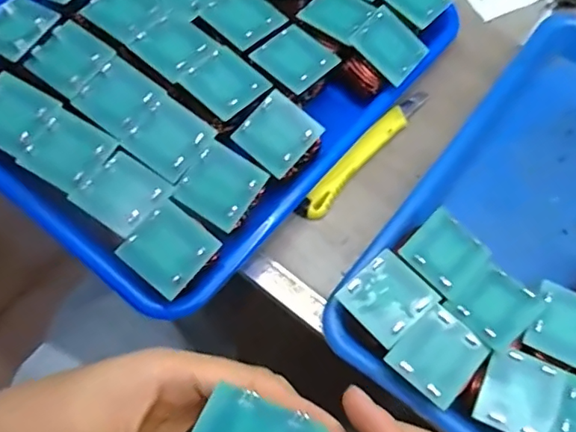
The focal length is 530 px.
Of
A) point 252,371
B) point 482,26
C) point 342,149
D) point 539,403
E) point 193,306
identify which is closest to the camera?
point 252,371

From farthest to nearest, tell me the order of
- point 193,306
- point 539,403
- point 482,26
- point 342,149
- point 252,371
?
point 482,26
point 342,149
point 193,306
point 539,403
point 252,371

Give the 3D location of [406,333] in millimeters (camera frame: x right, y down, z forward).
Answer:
(70, 69, 299)

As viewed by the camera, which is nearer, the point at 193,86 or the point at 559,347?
the point at 559,347

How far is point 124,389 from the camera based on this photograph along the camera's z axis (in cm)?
20.1

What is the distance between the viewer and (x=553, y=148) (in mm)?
398

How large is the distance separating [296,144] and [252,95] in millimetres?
51

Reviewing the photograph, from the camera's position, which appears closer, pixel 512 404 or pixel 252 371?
pixel 252 371

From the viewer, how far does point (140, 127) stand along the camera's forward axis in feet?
1.208

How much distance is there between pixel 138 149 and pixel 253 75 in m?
0.093

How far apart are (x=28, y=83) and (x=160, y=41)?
0.296 feet

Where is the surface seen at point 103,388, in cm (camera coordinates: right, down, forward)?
(-6.7, 6.5, 20.2)

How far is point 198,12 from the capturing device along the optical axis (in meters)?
0.406

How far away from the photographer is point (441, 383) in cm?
29.0

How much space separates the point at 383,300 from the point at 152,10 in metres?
0.264

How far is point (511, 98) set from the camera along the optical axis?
1.322 feet

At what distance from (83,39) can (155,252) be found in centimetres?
17.3

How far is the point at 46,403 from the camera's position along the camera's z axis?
0.203m

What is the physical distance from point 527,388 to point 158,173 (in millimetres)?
260

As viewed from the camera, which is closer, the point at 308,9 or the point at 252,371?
the point at 252,371

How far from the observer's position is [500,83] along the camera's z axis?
1.302 feet

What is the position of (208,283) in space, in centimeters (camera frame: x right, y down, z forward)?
(-4.9, 4.4, 34.0)

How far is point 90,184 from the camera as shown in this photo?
349 mm
